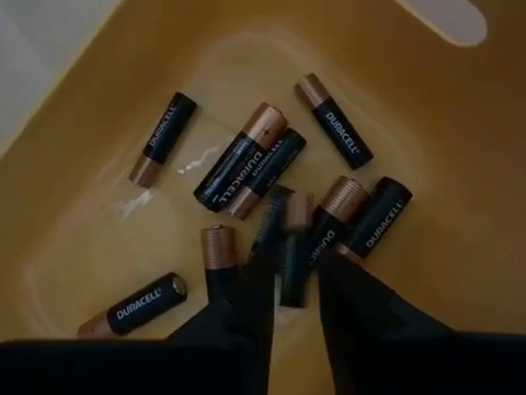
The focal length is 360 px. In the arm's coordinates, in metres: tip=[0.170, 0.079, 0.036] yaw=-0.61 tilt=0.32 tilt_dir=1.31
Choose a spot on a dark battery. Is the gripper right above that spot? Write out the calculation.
Dark battery: pixel (292, 229)
Going straight down, the gripper lands at: (289, 241)
Offset right in the picture ≈ 0.001 m
Offset up in the picture ≈ 0.004 m
Picture right, in the arm's axes = (cos(yaw), sin(yaw)) = (cos(-0.61), sin(-0.61)) = (0.820, -0.573)
Picture up, in the arm's axes = (-sin(yaw), cos(yaw)) = (0.573, 0.820)
Move = offset right * picture right + offset up * picture up = 0.001 * (0.820, -0.573) + 0.004 * (0.573, 0.820) = (0.003, 0.003) m
New position = tip + move = (0.170, 0.079) + (0.003, 0.003) = (0.173, 0.082) m
Length of the move = sqrt(0.003^2 + 0.003^2) = 0.004 m
Lined up (within 0.02 m)? 0.004 < 0.02, so yes
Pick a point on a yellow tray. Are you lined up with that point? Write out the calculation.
Yellow tray: pixel (31, 175)
Going straight down, the gripper lands at: (289, 241)
Offset right in the picture ≈ -0.096 m
Offset up in the picture ≈ 0.026 m
Picture right, in the arm's axes = (cos(yaw), sin(yaw)) = (cos(-0.61), sin(-0.61)) = (0.820, -0.573)
Picture up, in the arm's axes = (-sin(yaw), cos(yaw)) = (0.573, 0.820)
Move = offset right * picture right + offset up * picture up = -0.096 * (0.820, -0.573) + 0.026 * (0.573, 0.820) = (-0.064, 0.076) m
New position = tip + move = (0.170, 0.079) + (-0.064, 0.076) = (0.106, 0.155) m
Length of the move = sqrt((-0.064)^2 + 0.076^2) = 0.099 m
Lined up (within 0.02 m)? 0.099 >= 0.02, so no
